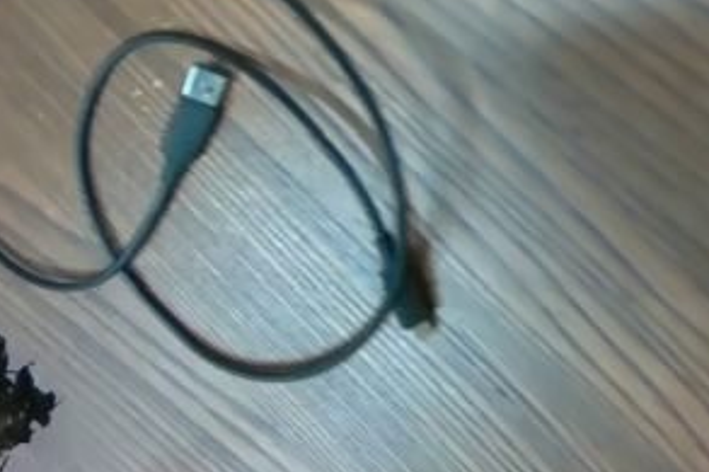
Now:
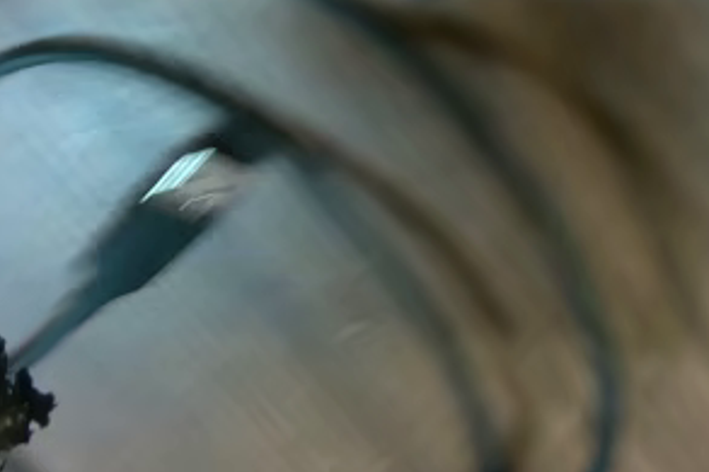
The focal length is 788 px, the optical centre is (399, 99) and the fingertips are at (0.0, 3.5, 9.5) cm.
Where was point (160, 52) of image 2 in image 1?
[181, 30]
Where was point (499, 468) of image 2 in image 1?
[394, 239]
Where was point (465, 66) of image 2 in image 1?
out of view
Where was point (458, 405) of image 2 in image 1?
[359, 198]
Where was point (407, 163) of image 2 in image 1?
[298, 57]
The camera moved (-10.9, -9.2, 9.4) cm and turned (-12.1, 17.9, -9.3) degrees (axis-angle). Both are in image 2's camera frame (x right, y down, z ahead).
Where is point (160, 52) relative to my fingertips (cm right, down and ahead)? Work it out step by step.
In image 1: (181, 30)
Lens distortion: small
With the camera's turn undone = (181, 30) rotated by (12.1, -17.9, 9.3) degrees = (-107, -235)
Shift in y = -235 - 52 = -287 px
Pixels from centre = -235 - 99 = -334 px
Depth = (focal length × move down - pixels from centre × move ahead) / shift = (788 × (-9.2) - (-334) × 9.4) / (-287) = (-7249.6 - (-3139.6)) / (-287) = -4110 / (-287) = 14.3 cm
Right of the camera = (x - centre x) × depth / focal length = (160 - 399) × 14.3 / 788 = -4.3 cm
Down from the camera = (y - centre y) × depth / focal length = (52 - 99) × 14.3 / 788 = -0.9 cm
From the fingertips = (right, down, depth) - fingertips = (-4.3, -0.9, 14.3) - (0.0, 3.5, 9.5) = (-4.3, -4.4, 4.8) cm
Between the fingers? no
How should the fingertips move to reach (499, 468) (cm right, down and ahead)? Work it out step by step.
In image 1: (394, 239)
Lens distortion: small
With the camera's turn undone = (394, 239) rotated by (12.1, -17.9, 9.3) degrees = (131, 50)
Shift in y = 50 - 468 = -418 px
Pixels from centre = 50 - 99 = -49 px
Depth = (focal length × move down - pixels from centre × move ahead) / shift = (788 × (-9.2) - (-49) × 9.4) / (-418) = (-7249.6 - (-460.6)) / (-418) = -6789 / (-418) = 16.2 cm
Right of the camera = (x - centre x) × depth / focal length = (499 - 399) × 16.2 / 788 = 2.1 cm
Down from the camera = (y - centre y) × depth / focal length = (468 - 99) × 16.2 / 788 = 7.6 cm
From the fingertips = (right, down, depth) - fingertips = (2.1, 7.6, 16.2) - (0.0, 3.5, 9.5) = (2.1, 4.1, 6.7) cm
Between the fingers? no
